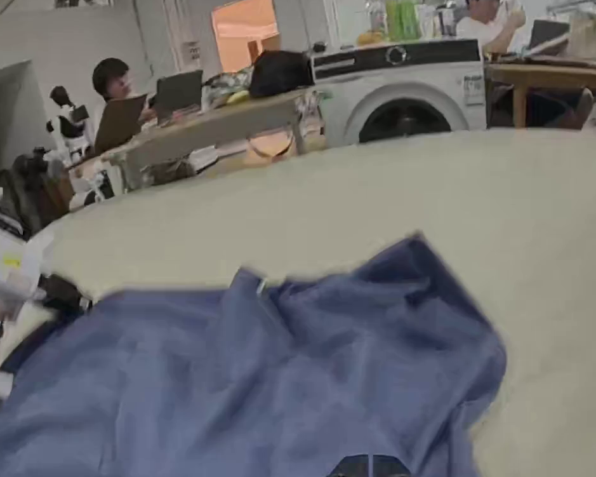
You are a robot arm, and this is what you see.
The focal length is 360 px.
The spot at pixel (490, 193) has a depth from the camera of 496 millimetres.
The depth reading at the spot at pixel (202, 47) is 5906 millimetres.
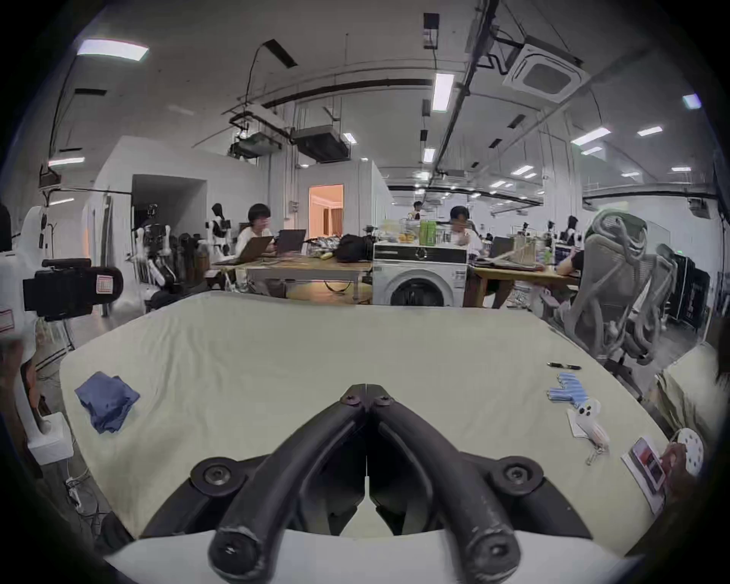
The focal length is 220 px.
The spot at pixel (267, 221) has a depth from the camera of 1767 millimetres.
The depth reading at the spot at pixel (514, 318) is 860 millimetres.
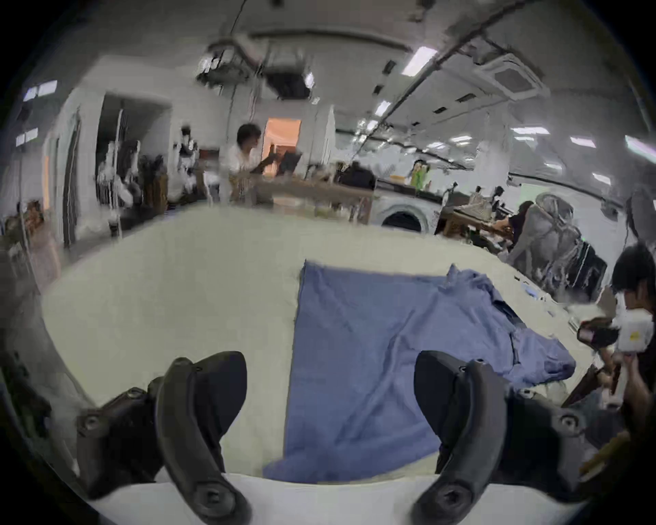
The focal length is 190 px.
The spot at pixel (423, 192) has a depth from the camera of 1314 millimetres.
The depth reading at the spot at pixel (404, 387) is 218 millimetres.
